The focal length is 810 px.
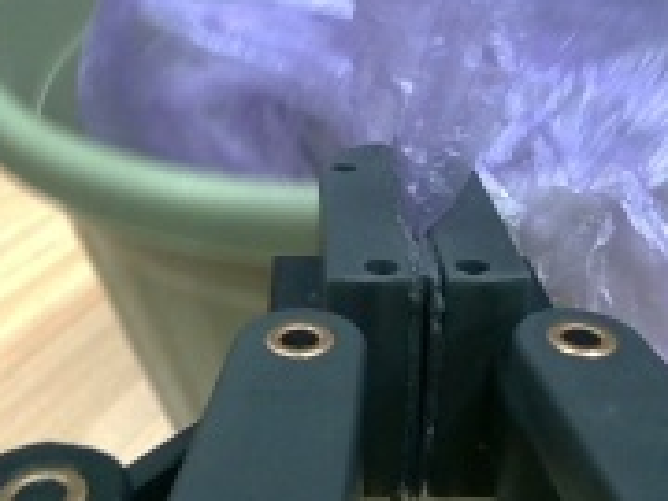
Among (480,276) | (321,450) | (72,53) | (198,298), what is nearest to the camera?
(321,450)

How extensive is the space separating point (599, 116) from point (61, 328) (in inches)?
12.54

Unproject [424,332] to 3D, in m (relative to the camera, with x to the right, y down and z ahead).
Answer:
(0.010, 0.009, 0.087)

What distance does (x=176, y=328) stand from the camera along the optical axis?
17.0 cm

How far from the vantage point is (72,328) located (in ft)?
1.244

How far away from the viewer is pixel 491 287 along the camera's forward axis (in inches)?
3.28

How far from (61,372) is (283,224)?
0.932 ft

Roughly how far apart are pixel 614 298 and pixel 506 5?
0.045 metres

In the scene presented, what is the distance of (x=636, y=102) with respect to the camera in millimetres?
116

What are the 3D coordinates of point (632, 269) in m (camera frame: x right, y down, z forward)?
(0.039, 0.002, 0.107)

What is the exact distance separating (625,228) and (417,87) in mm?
34

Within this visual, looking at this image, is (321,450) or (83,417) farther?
(83,417)

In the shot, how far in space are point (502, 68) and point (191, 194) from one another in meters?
0.050

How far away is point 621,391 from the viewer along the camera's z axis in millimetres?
69

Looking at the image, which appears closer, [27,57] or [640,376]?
[640,376]

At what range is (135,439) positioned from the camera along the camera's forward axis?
0.329m

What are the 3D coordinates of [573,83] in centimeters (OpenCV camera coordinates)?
(3.5, -2.5, 11.7)

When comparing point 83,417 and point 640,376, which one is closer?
point 640,376

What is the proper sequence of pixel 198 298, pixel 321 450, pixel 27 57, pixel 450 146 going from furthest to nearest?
pixel 27 57 > pixel 198 298 > pixel 450 146 > pixel 321 450

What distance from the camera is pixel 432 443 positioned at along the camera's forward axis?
8.9cm

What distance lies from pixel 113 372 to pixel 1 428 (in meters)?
0.050

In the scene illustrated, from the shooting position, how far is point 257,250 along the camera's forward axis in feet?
0.390

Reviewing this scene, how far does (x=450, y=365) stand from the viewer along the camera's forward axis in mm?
86
